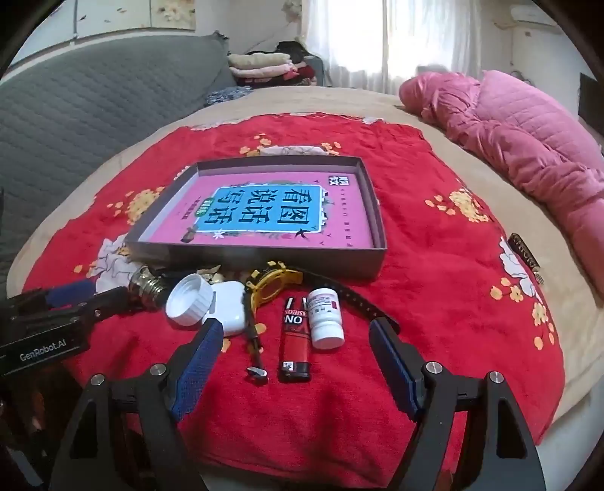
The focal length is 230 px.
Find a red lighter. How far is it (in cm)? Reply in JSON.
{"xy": [294, 343], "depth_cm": 17.4}
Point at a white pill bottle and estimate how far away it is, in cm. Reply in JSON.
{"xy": [324, 317], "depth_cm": 17.7}
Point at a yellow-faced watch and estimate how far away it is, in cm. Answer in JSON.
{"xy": [273, 284], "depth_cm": 21.3}
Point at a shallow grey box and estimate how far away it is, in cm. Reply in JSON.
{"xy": [261, 257], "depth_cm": 21.7}
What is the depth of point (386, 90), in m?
2.035
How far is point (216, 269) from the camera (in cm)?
22.5
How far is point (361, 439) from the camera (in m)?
0.123
